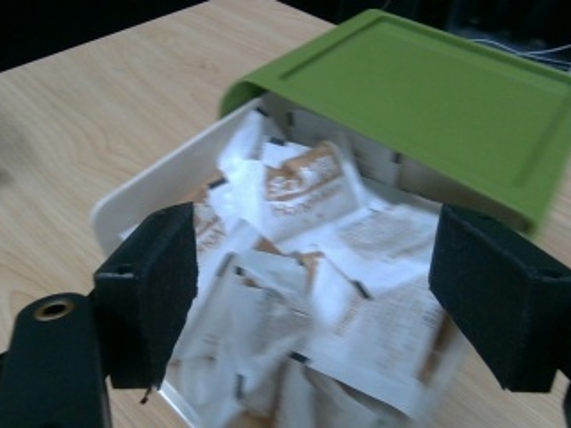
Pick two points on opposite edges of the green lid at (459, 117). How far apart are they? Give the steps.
Physical span ≈ 13.7 cm
Edge pixels: (289, 52), (567, 159)
Span in pixels = √((567 − 289)² + (159 − 52)²) = 298 px
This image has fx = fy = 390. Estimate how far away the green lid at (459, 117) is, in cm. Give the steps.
Distance = focal length × physical span ÷ span in pixels = 390 × 13.7 ÷ 298 = 17.9 cm
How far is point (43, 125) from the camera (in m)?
0.36
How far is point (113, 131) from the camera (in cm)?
36.2
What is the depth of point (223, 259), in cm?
15.5
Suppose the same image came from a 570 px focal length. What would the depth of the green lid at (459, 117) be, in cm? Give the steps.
Distance = focal length × physical span ÷ span in pixels = 570 × 13.7 ÷ 298 = 26.2 cm
